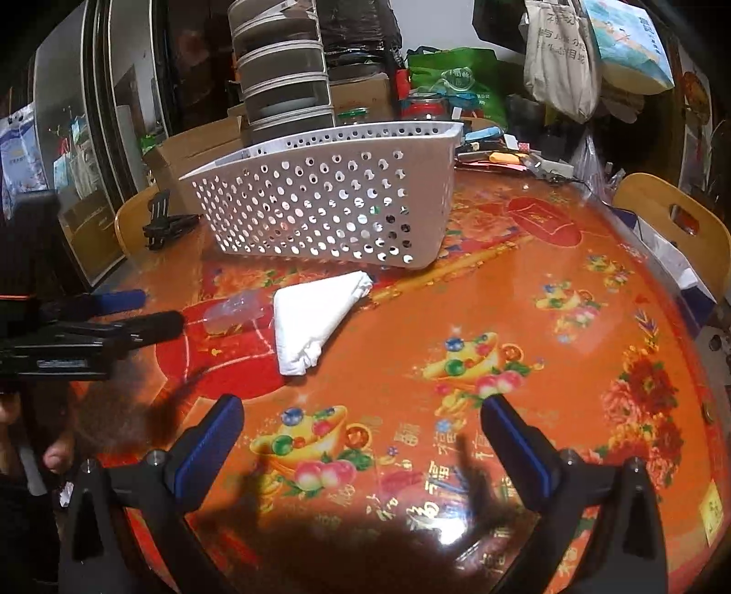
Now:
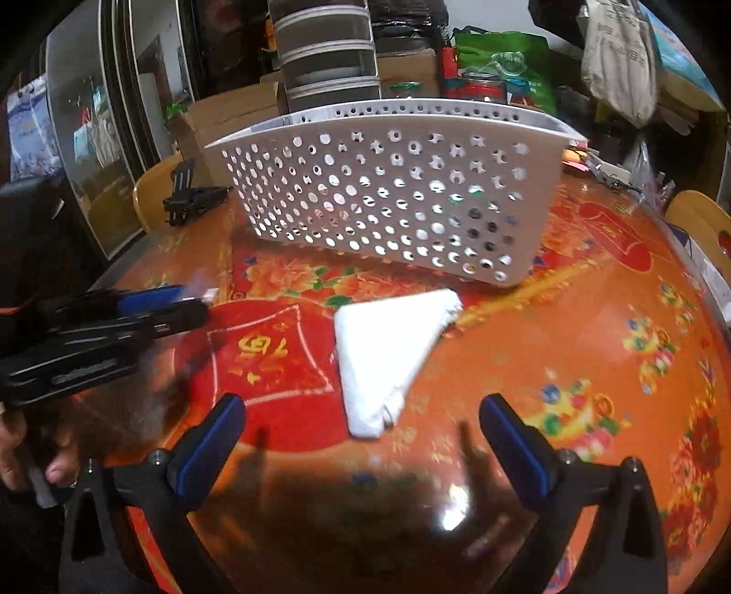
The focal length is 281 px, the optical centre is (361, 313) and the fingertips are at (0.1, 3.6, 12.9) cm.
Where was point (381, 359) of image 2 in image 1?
[302, 319]
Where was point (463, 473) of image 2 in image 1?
[373, 403]
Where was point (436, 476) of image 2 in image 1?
[350, 405]
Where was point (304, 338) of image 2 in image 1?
[255, 320]
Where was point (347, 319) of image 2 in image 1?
[280, 296]
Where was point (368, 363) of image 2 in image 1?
[292, 322]
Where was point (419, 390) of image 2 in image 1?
[337, 345]
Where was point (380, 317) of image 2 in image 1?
[304, 293]
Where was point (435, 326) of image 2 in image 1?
[348, 298]
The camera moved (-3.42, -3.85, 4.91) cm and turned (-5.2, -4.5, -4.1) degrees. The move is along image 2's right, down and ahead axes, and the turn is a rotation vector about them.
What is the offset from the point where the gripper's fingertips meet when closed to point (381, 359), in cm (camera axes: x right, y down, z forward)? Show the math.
In image 1: (302, 319)
Lens distortion: small
Corrected for the turn = (302, 319) rotated by (5.2, 4.5, 4.1) degrees = (325, 290)
Shift in y = 290 - 359 = -69 px
Pixels from centre = 290 - 313 = -23 px
Depth = (focal length · move down - pixels from centre · move ahead) / shift = (281 · (-3.85) - (-23) · 4.91) / (-69) = (-1081.85 - (-112.93)) / (-69) = -968.92 / (-69) = 14.0 cm
Right of the camera = (x - centre x) · depth / focal length = (381 - 361) · 14.0 / 281 = 1.0 cm
Down from the camera = (y - centre y) · depth / focal length = (359 - 313) · 14.0 / 281 = 2.3 cm
From the fingertips = (right, down, depth) - fingertips = (1.0, 2.3, 14.0) - (0.1, 3.6, 12.9) = (0.9, -1.3, 1.1) cm
Between the fingers? maybe
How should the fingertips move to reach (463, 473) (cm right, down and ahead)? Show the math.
In image 1: (373, 403)
Lens distortion: too large to triangulate
Depth ≈ 11.7 cm
Right of the camera ≈ 5.1 cm
Down from the camera ≈ 8.0 cm
From the fingertips = (right, down, depth) - fingertips = (5.1, 8.0, 11.7) - (0.1, 3.6, 12.9) = (5.0, 4.4, -1.2) cm
Between the fingers? no
